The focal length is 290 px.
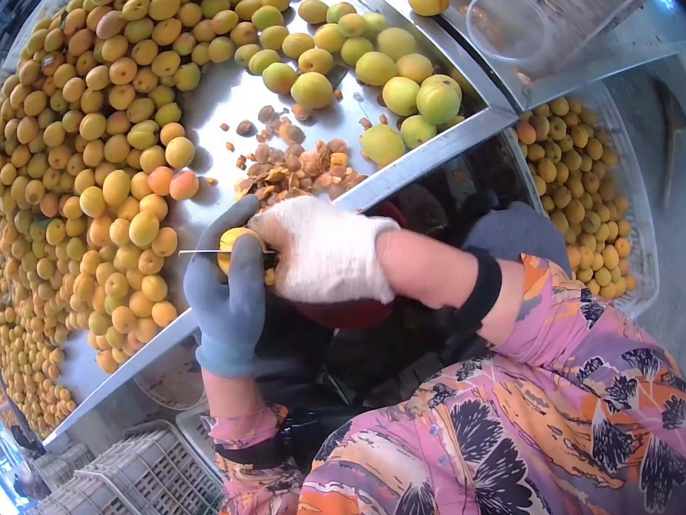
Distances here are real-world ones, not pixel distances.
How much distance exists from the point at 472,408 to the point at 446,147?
23.5 centimetres

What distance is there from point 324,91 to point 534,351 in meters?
0.327

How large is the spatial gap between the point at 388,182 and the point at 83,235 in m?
0.497

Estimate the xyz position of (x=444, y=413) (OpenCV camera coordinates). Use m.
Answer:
(0.086, 0.129, 0.205)

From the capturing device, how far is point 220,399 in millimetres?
226

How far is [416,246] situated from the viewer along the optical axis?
7.34 inches

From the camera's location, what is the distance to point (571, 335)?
0.545 feet

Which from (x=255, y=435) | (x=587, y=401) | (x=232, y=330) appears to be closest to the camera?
(x=587, y=401)

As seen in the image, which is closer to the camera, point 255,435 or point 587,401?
point 587,401

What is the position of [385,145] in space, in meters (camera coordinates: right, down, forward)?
(0.043, -0.114, 0.277)

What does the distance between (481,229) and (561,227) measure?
31.1cm

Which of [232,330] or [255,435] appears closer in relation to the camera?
[232,330]

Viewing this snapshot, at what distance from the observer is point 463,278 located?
0.181 metres

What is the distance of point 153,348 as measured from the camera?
0.326 m

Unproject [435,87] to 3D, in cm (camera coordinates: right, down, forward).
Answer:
(9.1, -16.6, 23.5)

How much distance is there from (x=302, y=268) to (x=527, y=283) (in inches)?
6.48

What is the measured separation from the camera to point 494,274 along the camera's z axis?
191 millimetres

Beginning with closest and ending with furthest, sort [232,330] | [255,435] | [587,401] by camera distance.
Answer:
[587,401] < [232,330] < [255,435]

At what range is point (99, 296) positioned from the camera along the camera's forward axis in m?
0.334

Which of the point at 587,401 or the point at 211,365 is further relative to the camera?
the point at 211,365

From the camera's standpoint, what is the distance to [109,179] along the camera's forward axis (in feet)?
0.981

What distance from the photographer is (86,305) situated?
0.368m

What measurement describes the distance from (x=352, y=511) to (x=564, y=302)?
231mm
